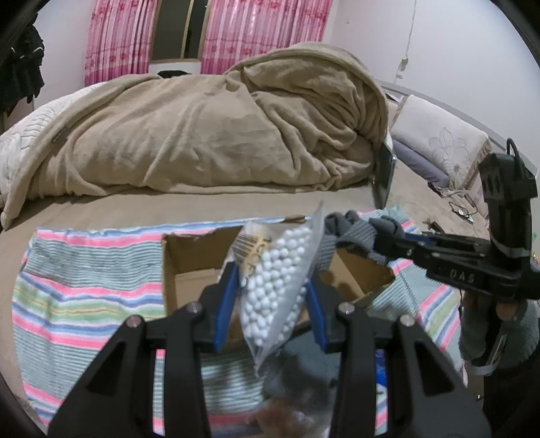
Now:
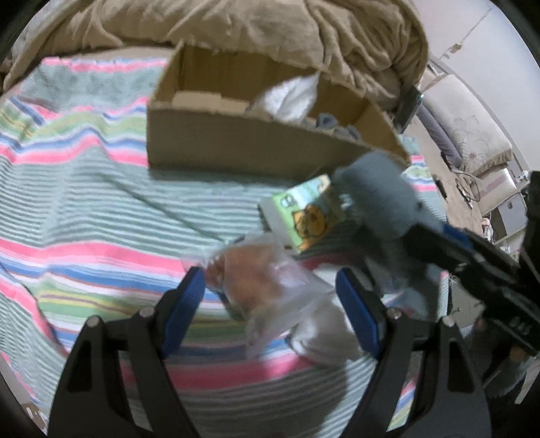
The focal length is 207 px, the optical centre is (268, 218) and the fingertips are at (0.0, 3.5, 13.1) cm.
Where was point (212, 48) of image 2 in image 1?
[191, 236]
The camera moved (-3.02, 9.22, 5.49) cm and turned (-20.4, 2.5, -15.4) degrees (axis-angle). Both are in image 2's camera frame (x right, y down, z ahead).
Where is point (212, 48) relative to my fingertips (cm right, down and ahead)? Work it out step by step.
Match in image 1: (191, 236)
Lens distortion: too large to triangulate
Estimated depth ≈ 15.2 cm
Right of the camera ≈ -5.7 cm
Down from the camera ≈ -17.3 cm
From the fingertips = (right, down, depth) − fingertips = (-5.7, -17.3, 15.2) − (0.0, 3.5, 13.1) = (-5.7, -20.8, 2.1) cm
Would the fingertips close on that exact spot? no
